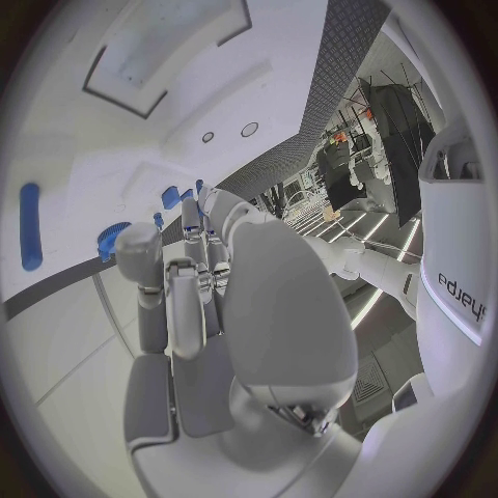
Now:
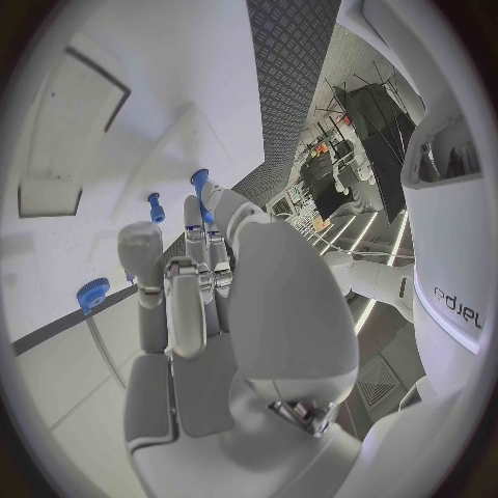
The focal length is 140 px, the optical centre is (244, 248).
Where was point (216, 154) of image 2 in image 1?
[266, 112]
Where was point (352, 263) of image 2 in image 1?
[363, 250]
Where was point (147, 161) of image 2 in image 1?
[215, 96]
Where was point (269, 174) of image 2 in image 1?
[296, 149]
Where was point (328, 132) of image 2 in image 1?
[349, 122]
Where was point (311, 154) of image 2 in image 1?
[330, 140]
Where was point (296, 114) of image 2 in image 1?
[334, 96]
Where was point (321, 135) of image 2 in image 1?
[341, 123]
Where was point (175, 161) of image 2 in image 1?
[235, 106]
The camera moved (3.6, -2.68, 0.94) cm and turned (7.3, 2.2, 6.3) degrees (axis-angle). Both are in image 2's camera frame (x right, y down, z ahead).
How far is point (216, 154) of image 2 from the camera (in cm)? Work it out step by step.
Match in image 1: (266, 112)
Lens distortion: too large to triangulate
Depth by eye ≈ 13.1 cm
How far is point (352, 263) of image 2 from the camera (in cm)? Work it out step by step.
Match in image 1: (363, 250)
Lens distortion: too large to triangulate
Depth by eye ≈ 36.7 cm
